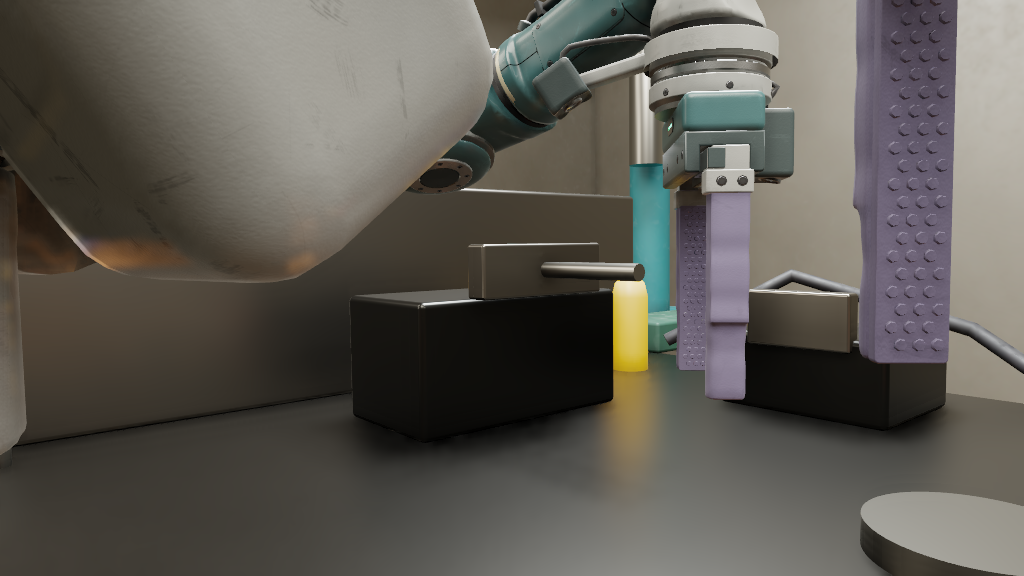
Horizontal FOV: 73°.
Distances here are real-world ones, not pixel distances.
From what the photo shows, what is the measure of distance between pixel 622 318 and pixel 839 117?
5.449 feet

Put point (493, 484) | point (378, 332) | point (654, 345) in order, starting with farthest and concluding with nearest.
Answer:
point (654, 345)
point (378, 332)
point (493, 484)

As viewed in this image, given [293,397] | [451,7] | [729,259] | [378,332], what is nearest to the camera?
[451,7]

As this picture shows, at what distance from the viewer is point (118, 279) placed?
1062mm

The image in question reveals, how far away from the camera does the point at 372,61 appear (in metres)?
0.10

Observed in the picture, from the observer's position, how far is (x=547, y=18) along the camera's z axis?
430 millimetres

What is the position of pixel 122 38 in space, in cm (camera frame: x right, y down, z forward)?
(-4.4, -2.8, 7.8)

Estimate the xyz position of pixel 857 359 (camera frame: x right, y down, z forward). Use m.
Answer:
(0.511, 0.106, 1.032)

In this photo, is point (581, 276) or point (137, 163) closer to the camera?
point (137, 163)

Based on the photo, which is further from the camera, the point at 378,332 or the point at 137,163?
the point at 378,332

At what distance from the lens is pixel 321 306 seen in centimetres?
127.3

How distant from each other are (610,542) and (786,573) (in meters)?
0.15

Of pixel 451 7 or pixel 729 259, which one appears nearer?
pixel 451 7

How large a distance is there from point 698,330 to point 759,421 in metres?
0.74

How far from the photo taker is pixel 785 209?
9.256ft

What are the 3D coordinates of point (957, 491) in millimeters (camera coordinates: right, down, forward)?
(493, 225, 772)

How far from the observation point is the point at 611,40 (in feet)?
1.26

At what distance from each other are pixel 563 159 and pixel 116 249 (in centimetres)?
342.8

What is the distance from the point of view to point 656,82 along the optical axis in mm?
372

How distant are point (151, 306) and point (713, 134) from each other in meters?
1.01

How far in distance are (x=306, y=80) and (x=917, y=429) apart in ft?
3.76

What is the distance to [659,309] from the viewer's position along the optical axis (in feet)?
6.83

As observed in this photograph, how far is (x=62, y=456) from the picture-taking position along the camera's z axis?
0.95 m
